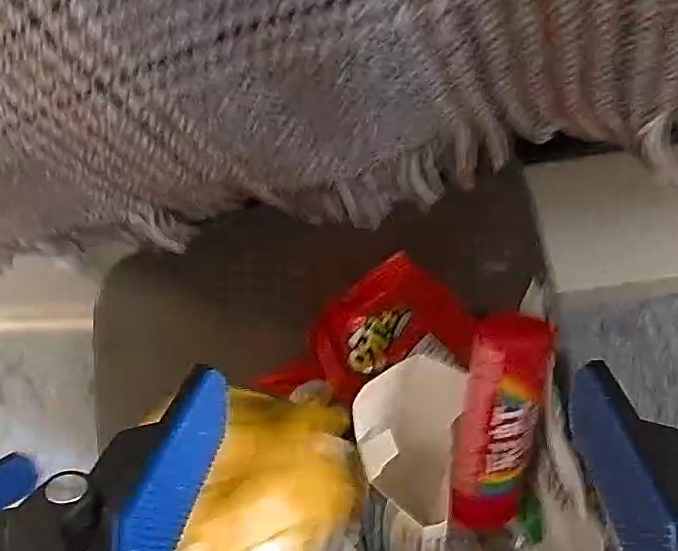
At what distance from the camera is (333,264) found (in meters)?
0.205

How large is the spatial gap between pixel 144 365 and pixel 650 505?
200 mm

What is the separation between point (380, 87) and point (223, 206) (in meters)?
0.089

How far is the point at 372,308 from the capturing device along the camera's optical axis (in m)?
0.186

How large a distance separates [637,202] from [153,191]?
29.4 cm

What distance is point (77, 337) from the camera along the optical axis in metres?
0.560

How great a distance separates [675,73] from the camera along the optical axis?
4.38 inches

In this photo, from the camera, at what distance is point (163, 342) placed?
227 mm

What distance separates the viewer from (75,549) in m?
0.068

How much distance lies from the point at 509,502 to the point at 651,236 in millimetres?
246

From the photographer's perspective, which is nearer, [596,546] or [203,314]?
[596,546]

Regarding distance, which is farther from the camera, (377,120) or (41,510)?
(377,120)

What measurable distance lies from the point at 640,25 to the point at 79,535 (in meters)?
0.135

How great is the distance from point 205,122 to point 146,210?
0.067 metres

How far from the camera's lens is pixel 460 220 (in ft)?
0.615

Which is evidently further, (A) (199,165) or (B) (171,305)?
(B) (171,305)

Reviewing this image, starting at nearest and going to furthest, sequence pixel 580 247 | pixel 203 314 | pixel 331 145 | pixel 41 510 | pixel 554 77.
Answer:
pixel 41 510
pixel 554 77
pixel 331 145
pixel 203 314
pixel 580 247

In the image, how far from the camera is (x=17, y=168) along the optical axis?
0.544 feet

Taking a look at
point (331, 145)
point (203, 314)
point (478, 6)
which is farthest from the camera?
point (203, 314)

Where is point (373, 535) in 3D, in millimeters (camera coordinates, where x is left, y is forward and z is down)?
(-9, 156, 75)

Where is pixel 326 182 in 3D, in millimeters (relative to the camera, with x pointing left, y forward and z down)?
(4, 168, -27)

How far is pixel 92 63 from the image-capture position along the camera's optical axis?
119 mm

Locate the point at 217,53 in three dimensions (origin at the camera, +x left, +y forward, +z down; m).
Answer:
(0.027, 0.116, -0.047)
